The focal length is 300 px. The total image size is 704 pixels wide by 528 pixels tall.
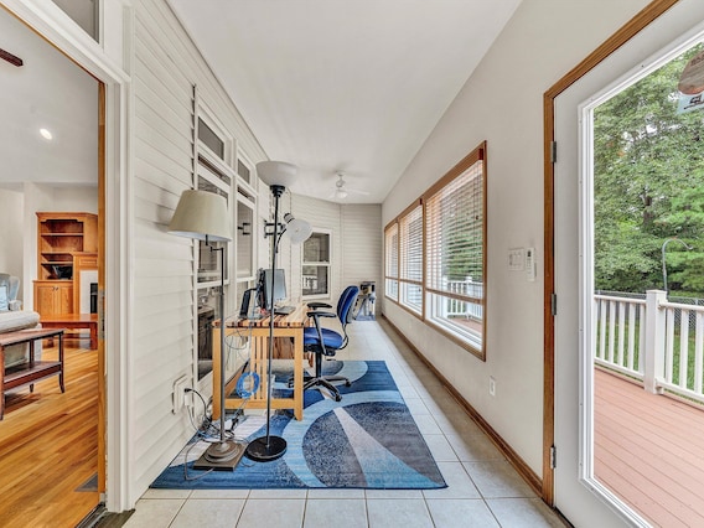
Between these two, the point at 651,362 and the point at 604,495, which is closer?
the point at 604,495

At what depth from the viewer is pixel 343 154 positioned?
4.34m

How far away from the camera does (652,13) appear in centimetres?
102

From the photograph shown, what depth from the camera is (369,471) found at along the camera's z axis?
178 centimetres

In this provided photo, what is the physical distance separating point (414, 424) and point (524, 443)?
809 mm

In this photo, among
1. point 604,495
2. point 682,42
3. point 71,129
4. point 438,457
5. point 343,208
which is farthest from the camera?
point 343,208

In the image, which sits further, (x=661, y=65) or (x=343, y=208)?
(x=343, y=208)

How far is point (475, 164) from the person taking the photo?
246 cm

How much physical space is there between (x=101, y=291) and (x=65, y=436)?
1.51m

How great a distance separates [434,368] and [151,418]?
2725mm

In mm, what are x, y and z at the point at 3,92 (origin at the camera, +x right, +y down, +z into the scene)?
(-3404, -1680, 2956)

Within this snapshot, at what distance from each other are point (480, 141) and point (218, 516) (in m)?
2.90

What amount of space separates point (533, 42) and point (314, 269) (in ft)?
19.4

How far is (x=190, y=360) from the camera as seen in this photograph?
215cm

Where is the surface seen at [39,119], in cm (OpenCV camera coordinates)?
(-352, -163, 340)

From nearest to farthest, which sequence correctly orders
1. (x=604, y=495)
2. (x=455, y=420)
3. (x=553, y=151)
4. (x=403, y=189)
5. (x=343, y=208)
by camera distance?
(x=604, y=495)
(x=553, y=151)
(x=455, y=420)
(x=403, y=189)
(x=343, y=208)

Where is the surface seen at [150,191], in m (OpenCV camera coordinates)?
(-1.14, -0.41, 1.71)

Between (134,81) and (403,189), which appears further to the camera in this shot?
(403,189)

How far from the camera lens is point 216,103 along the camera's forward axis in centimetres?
266

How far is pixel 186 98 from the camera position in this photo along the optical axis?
213 centimetres

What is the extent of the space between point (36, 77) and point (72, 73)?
463 mm

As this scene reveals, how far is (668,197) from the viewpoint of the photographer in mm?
1081

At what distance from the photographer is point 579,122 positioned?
1362mm
